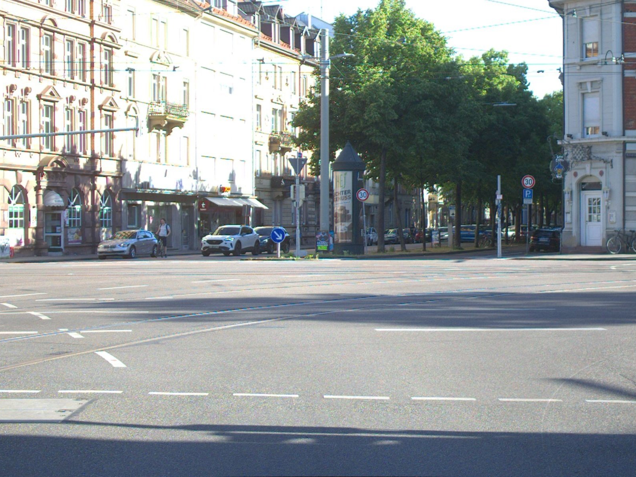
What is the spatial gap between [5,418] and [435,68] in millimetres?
60537

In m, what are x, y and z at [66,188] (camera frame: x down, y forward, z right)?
(-2.51, 68.90, -12.71)

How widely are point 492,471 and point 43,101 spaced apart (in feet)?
202

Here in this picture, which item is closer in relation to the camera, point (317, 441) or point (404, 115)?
point (317, 441)

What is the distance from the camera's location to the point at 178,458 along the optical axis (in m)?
8.23

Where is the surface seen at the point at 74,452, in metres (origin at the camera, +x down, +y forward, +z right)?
(1.30, 8.32, -1.49)

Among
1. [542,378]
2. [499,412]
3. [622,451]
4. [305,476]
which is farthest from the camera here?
[542,378]

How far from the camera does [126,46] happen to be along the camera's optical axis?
2978 inches

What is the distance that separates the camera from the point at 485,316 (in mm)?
19386

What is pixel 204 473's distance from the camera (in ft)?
25.8

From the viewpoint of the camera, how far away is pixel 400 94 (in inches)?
2597

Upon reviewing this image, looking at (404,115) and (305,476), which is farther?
(404,115)

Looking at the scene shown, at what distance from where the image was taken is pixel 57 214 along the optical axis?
69.6 m

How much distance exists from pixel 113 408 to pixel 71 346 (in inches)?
195

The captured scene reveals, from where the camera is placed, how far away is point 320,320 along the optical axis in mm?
18285

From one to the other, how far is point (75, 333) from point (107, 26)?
59156 mm

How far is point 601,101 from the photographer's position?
5890cm

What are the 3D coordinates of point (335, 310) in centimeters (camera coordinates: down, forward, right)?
(104, 1984, 26)

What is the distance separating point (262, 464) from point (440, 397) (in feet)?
10.7

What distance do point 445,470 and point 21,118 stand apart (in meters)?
59.9

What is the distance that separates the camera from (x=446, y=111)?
69.0 meters

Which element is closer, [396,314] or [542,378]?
[542,378]

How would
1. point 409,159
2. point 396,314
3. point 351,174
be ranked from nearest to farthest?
point 396,314 < point 351,174 < point 409,159
